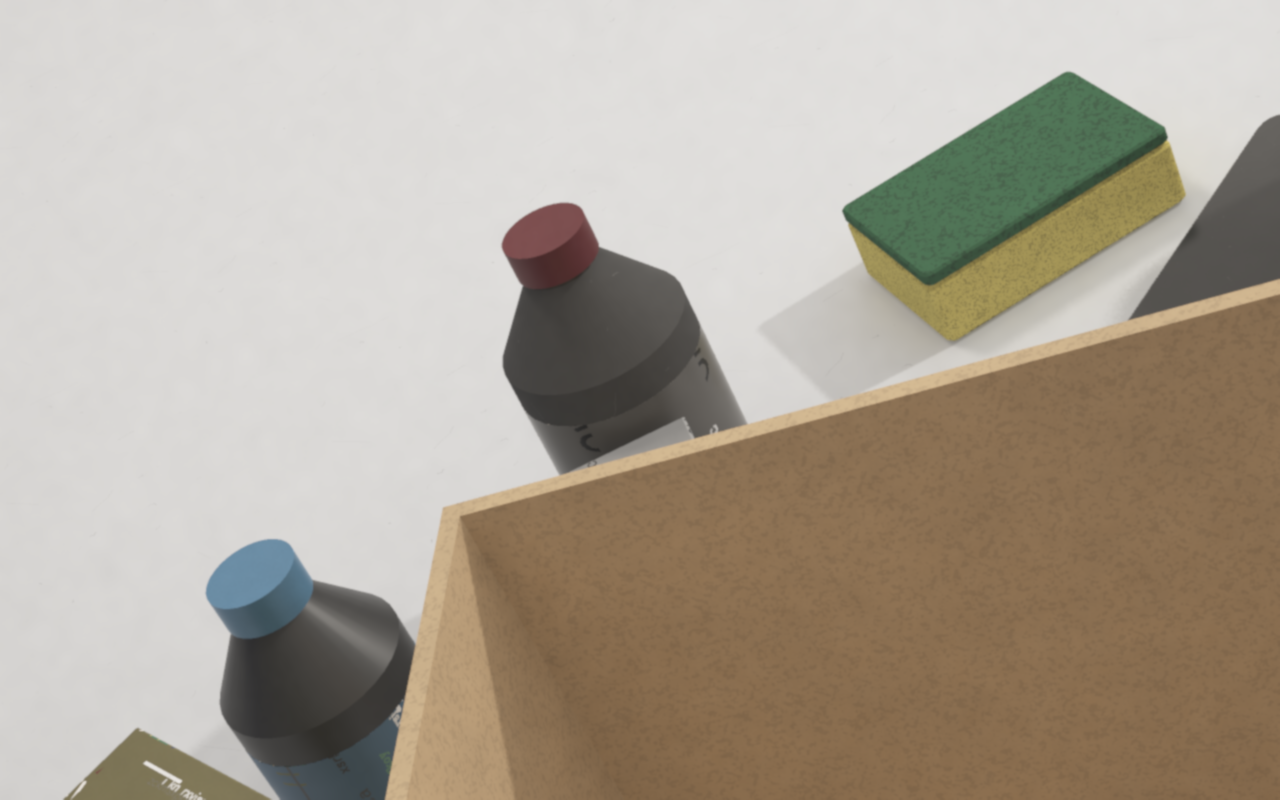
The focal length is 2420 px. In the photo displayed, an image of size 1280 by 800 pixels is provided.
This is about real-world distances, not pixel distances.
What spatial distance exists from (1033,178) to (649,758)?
1.258 feet

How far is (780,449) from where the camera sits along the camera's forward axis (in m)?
0.54

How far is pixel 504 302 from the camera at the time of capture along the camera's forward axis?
1063mm

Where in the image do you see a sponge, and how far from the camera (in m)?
(1014,203), 0.907 m

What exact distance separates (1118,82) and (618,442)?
12.47 inches

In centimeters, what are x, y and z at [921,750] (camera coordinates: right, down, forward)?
(7.0, 8.7, 59.8)

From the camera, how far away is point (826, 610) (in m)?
0.57

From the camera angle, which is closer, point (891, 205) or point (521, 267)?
point (521, 267)

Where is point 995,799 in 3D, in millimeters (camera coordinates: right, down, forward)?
(89, 100, 607)

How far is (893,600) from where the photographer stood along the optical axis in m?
0.57

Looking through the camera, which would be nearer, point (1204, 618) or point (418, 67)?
point (1204, 618)

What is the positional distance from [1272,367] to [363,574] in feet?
1.64

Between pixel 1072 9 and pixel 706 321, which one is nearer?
pixel 706 321

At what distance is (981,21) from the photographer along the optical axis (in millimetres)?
1090

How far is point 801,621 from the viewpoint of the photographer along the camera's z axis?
57.4cm

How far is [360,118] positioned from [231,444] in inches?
10.33

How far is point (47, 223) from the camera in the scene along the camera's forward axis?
131.1cm

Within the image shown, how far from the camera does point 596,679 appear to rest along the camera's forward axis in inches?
23.25
